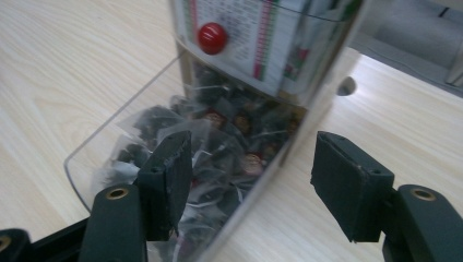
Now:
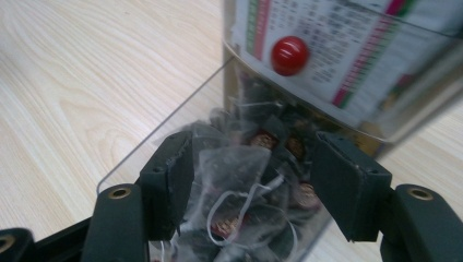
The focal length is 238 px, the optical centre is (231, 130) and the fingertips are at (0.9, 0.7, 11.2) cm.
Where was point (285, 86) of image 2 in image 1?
[218, 66]
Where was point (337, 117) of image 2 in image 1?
[261, 89]
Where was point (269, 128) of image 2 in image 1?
[218, 108]
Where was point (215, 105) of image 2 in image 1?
[175, 93]
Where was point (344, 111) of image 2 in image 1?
[264, 83]
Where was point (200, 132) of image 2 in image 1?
[158, 114]
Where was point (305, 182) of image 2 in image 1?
[250, 153]
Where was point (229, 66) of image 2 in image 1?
[184, 57]
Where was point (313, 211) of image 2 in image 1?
[257, 176]
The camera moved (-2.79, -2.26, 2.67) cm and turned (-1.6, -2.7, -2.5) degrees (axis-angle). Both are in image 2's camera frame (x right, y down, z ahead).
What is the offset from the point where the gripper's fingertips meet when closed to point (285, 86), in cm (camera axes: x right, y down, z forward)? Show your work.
Match in image 1: (218, 66)
Lens distortion: small
Without the rotation = (218, 66) rotated by (1.6, 2.7, 2.5) degrees = (232, 59)
Parallax in x = 232 − 285 = -53 px
Pixels from centre = 232 − 231 = 1 px
Depth = (focal length × move right − pixels from centre × move ahead) ÷ parallax = (238 × (-2.79) − 1 × 2.67) ÷ (-53) = (-664.02 − 2.67) ÷ (-53) = -666.69 ÷ (-53) = 12.6 cm
Right of the camera = (x − centre x) × depth ÷ focal length = (285 − 231) × 12.6 ÷ 238 = 2.9 cm
Down from the camera = (y − centre y) × depth ÷ focal length = (86 − 130) × 12.6 ÷ 238 = -2.3 cm
From the fingertips = (right, down, depth) − fingertips = (2.9, -2.3, 12.6) − (0.9, 0.7, 11.2) = (2.0, -3.0, 1.4) cm
Would the fingertips close on that exact spot? no
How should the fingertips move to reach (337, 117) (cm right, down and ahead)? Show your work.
Match in image 1: (261, 89)
Lens distortion: small
Without the rotation = (261, 89) rotated by (1.6, 2.7, 2.5) degrees = (275, 83)
Parallax in x = 275 − 337 = -62 px
Pixels from centre = 275 − 231 = 44 px
Depth = (focal length × move right − pixels from centre × move ahead) ÷ parallax = (238 × (-2.79) − 44 × 2.67) ÷ (-62) = (-664.02 − 117.48) ÷ (-62) = -781.5 ÷ (-62) = 12.6 cm
Right of the camera = (x − centre x) × depth ÷ focal length = (337 − 231) × 12.6 ÷ 238 = 5.6 cm
Down from the camera = (y − centre y) × depth ÷ focal length = (117 − 130) × 12.6 ÷ 238 = -0.7 cm
From the fingertips = (right, down, depth) − fingertips = (5.6, -0.7, 12.6) − (0.9, 0.7, 11.2) = (4.7, -1.4, 1.4) cm
Would the fingertips close on that exact spot? no
